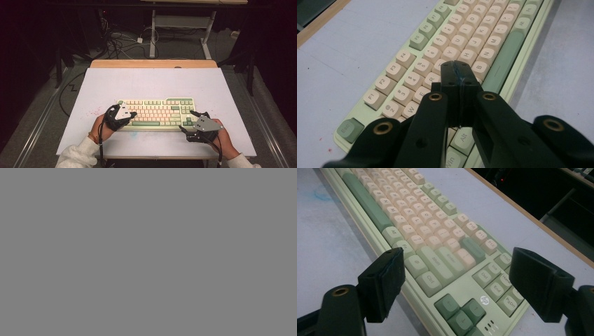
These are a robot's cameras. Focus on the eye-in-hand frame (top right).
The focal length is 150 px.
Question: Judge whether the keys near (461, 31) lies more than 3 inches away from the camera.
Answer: yep

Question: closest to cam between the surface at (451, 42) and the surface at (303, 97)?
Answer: the surface at (451, 42)

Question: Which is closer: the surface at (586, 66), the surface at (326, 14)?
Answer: the surface at (586, 66)

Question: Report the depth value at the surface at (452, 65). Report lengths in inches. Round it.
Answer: 4 inches

